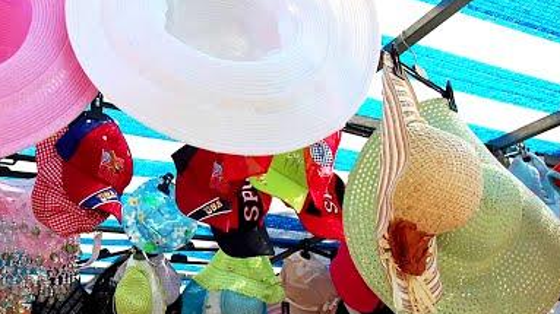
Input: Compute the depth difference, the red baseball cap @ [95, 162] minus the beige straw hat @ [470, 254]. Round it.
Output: It's 0.4 meters deeper.
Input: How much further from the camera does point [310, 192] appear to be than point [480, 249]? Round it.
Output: Approximately 0.7 meters.
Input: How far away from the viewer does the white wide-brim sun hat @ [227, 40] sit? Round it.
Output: Somewhere near 1.5 meters.
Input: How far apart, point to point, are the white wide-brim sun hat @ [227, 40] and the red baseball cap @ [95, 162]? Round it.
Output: Around 0.7 meters.
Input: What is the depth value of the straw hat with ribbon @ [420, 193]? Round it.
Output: About 1.6 meters from the camera.
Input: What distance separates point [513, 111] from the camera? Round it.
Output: 3.1 meters, roughly.
